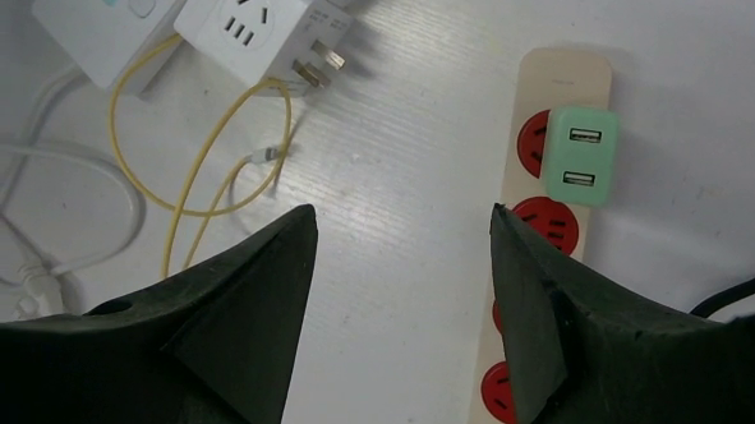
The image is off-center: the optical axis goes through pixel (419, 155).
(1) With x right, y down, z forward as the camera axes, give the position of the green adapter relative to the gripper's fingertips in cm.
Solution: (7.3, -2.8, 5.7)
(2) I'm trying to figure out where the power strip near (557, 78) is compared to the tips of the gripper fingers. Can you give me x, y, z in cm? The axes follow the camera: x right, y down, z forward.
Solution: (7.5, -5.7, 10.1)
